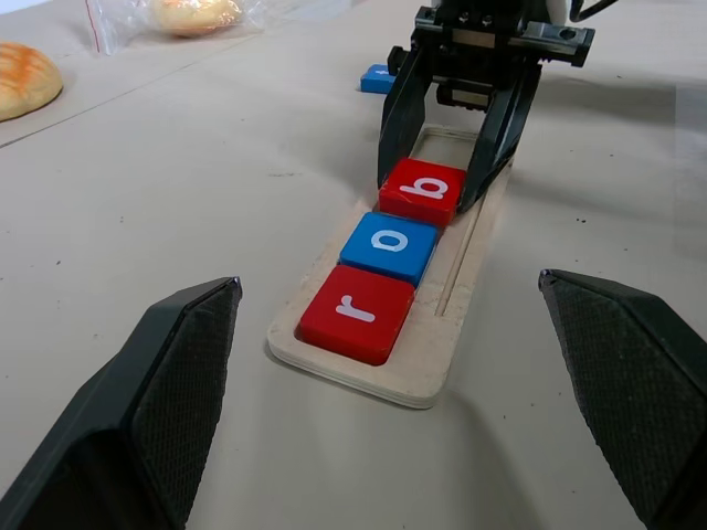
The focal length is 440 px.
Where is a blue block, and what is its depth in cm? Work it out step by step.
Position in the image: (389, 245)
Opposite edges: (352, 234), (429, 258)
Span in the image = √((429 − 352)² + (258 − 234)²) = 81 px
Real span ≈ 2.8 cm
Depth = focal length × real span / span in the image = 440 × 2.8 / 81 = 15.2 cm
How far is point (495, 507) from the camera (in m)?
0.096
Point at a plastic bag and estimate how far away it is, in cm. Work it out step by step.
Position in the image: (118, 21)
Opposite edges: (92, 27), (261, 27)
Span in the image = 261 − 92 = 169 px
Real span ≈ 13.8 cm
Depth = focal length × real span / span in the image = 440 × 13.8 / 169 = 35.9 cm
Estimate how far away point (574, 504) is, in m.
0.094
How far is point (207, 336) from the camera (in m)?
0.081
